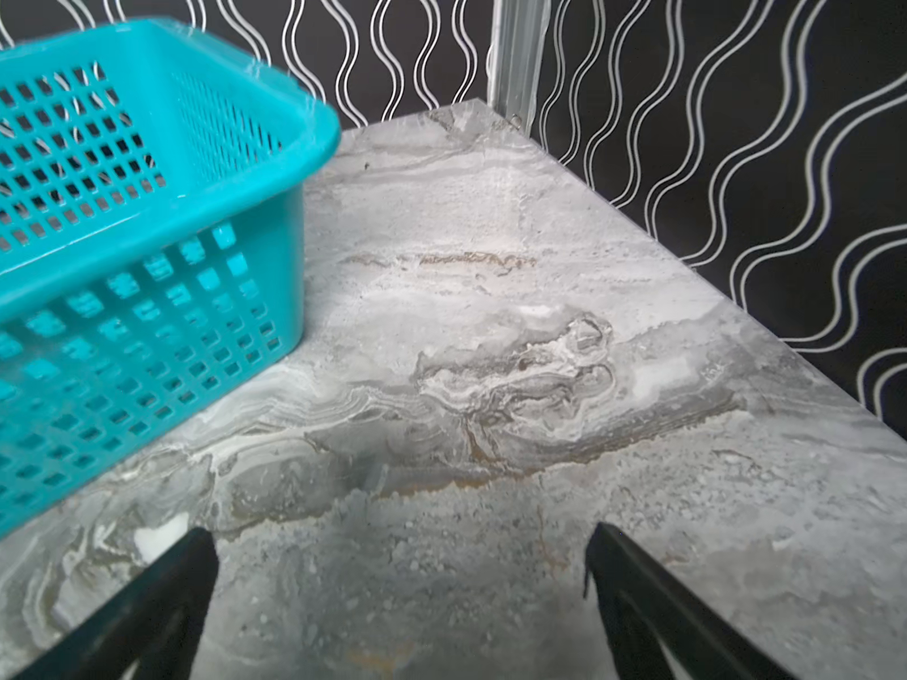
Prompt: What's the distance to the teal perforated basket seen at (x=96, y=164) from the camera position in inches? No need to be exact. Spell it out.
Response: Eleven inches.

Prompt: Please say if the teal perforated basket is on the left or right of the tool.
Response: Left.

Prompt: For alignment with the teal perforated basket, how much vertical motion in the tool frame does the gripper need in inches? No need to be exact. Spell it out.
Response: Three inches up.

